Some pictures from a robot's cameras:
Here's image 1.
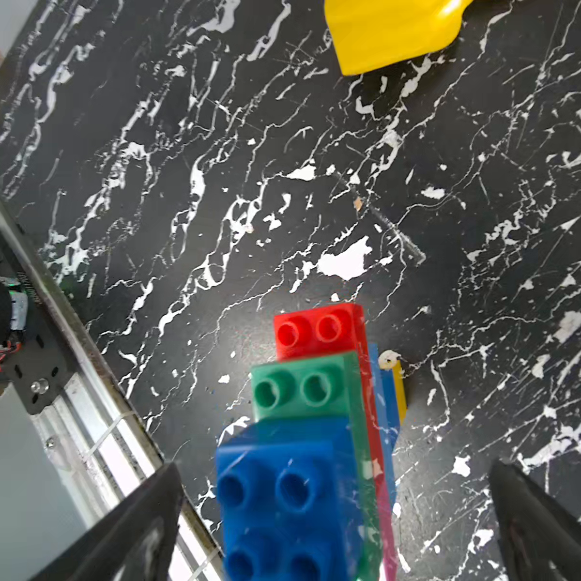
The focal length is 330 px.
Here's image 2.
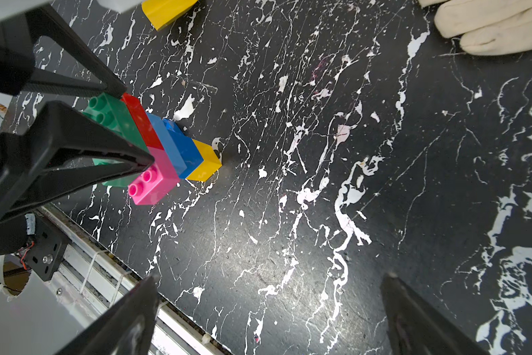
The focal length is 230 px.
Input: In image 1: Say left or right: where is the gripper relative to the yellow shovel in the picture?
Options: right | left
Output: left
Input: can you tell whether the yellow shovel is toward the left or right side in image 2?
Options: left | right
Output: left
